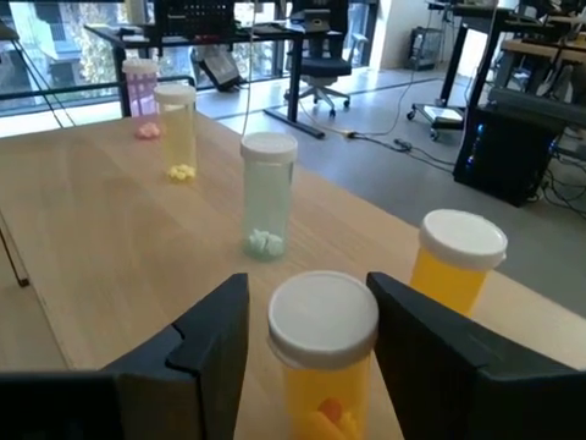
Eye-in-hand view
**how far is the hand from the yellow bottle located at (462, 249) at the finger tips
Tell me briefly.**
Distance is 4.8 cm.

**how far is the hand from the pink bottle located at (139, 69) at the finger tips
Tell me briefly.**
Distance is 26.4 cm.

